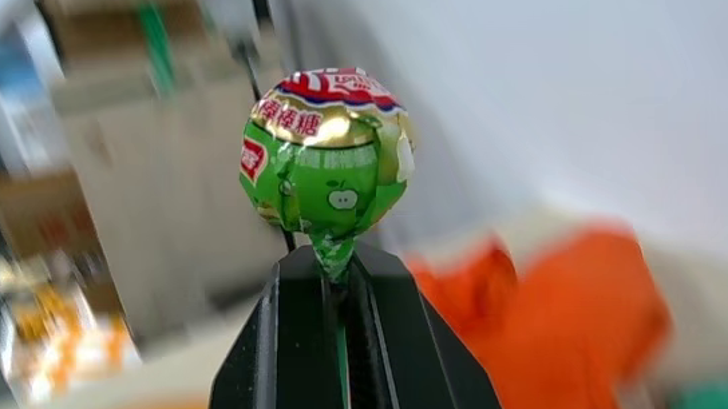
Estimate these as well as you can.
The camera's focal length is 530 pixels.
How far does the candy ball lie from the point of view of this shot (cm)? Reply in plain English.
The distance between the lens and the candy ball is 7.3 cm.

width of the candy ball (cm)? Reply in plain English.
To grasp the candy ball, the gripper must open about 2.6 cm.

